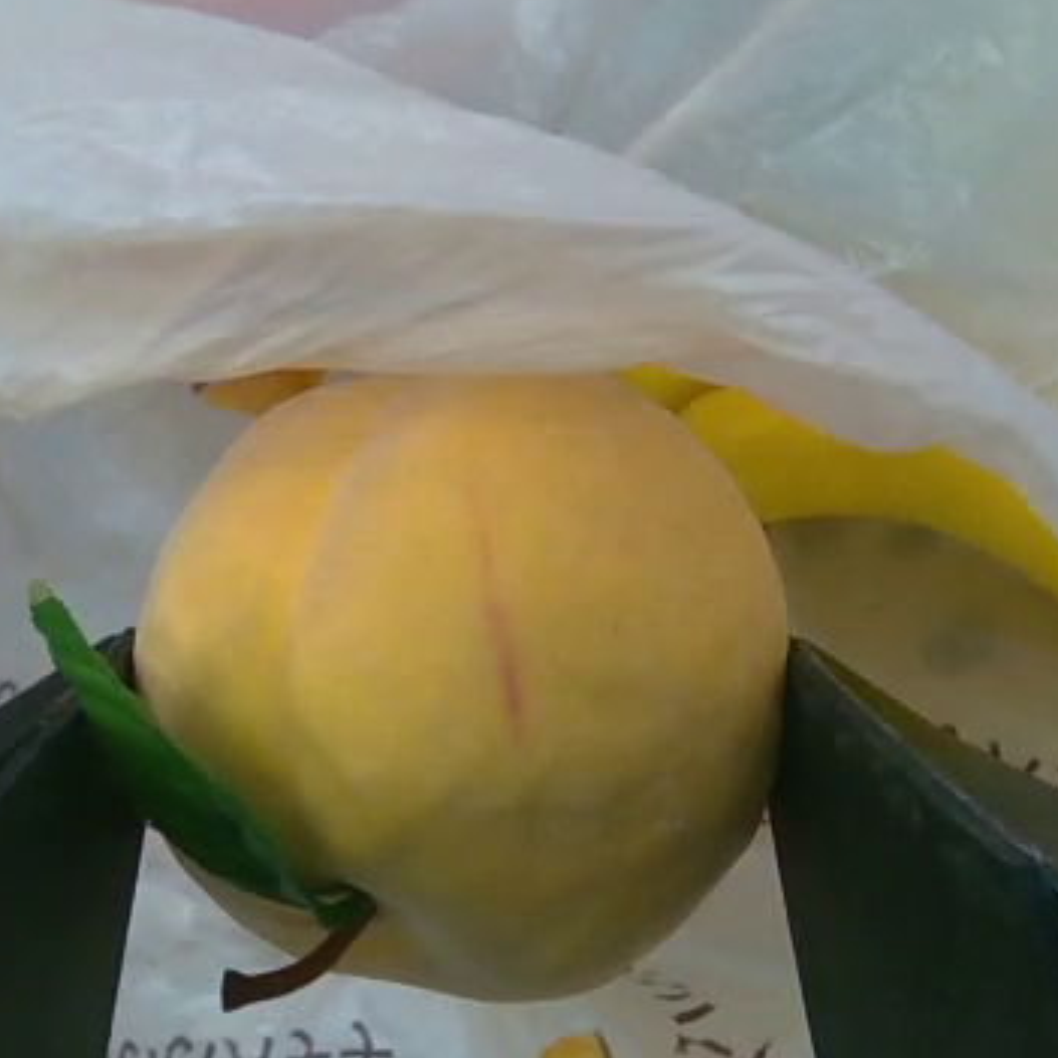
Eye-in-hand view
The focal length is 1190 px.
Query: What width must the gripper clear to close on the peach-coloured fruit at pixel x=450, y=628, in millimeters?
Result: 61 millimeters
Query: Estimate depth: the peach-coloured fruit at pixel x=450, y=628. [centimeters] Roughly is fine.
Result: 11 centimeters
